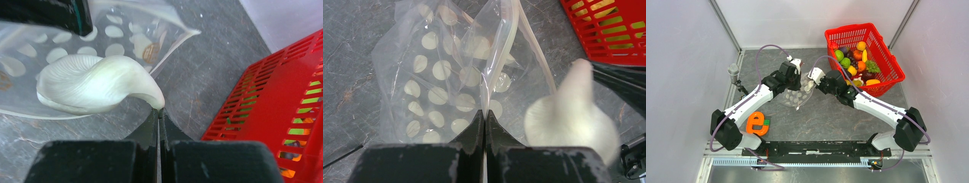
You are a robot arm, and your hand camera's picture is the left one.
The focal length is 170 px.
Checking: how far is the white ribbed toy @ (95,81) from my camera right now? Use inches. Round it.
Approx. 4 inches
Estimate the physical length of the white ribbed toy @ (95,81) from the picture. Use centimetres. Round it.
Approx. 7 centimetres
